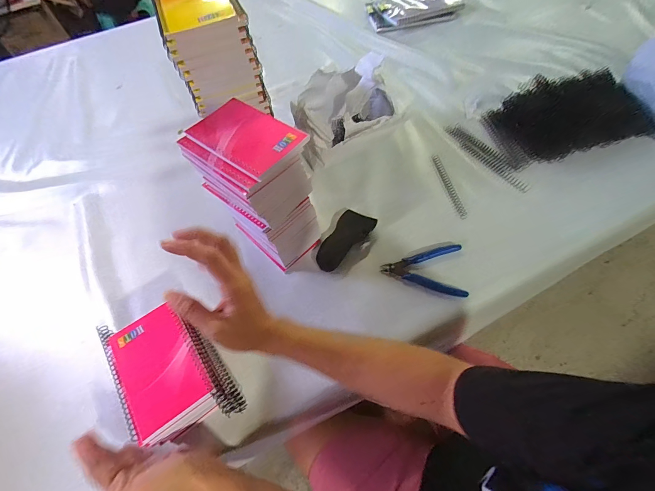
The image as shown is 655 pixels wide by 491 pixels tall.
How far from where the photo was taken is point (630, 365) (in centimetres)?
125.0

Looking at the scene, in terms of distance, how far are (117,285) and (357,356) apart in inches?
15.78

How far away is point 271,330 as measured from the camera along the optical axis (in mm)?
313

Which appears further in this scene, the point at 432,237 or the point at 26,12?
the point at 26,12

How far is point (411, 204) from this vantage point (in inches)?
20.92

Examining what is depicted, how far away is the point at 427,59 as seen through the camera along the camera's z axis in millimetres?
730

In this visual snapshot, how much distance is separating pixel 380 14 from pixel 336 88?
41.8cm

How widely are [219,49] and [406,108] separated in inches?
16.46

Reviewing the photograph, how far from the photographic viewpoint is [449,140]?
60.3 cm

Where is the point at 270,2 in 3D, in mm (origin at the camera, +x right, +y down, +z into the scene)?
(-168, -720, 906)

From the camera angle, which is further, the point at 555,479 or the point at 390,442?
the point at 390,442

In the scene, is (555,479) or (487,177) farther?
(487,177)

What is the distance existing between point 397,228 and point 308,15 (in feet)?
2.407

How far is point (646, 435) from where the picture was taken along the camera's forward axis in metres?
0.213

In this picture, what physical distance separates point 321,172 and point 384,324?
30.3 cm

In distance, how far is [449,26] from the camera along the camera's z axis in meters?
0.838

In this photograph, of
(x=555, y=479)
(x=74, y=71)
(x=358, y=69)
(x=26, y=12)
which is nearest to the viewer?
(x=555, y=479)

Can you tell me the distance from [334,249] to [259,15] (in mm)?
809

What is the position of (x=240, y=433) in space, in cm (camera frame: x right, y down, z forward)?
(-10.7, 23.2, 37.8)

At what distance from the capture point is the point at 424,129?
0.622 m

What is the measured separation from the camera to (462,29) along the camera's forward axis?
82.6 centimetres

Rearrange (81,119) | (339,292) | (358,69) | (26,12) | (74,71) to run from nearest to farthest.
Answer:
(339,292) → (358,69) → (81,119) → (74,71) → (26,12)

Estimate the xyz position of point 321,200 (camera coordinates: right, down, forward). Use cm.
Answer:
(-1.1, -8.2, 56.0)
